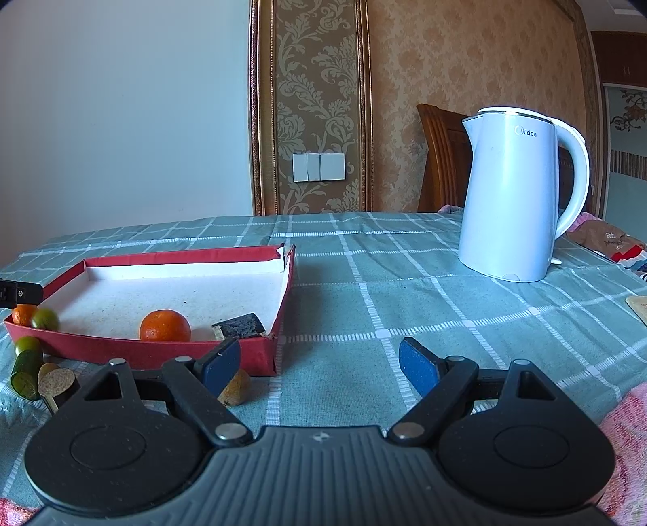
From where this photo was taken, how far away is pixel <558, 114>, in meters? 1.34 meters
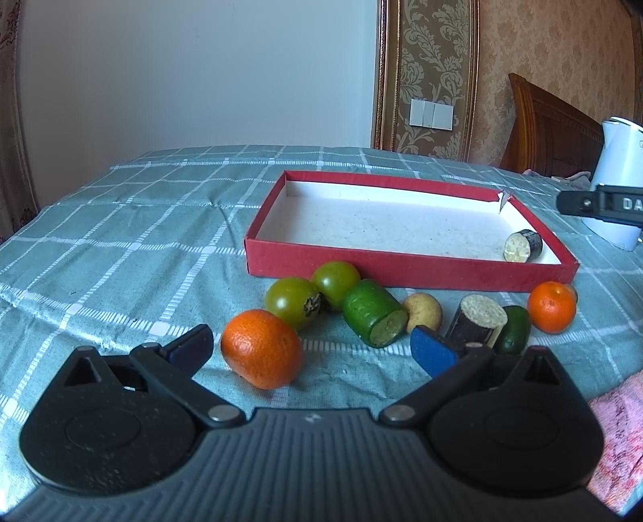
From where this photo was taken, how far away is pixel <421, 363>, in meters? 0.12 meters
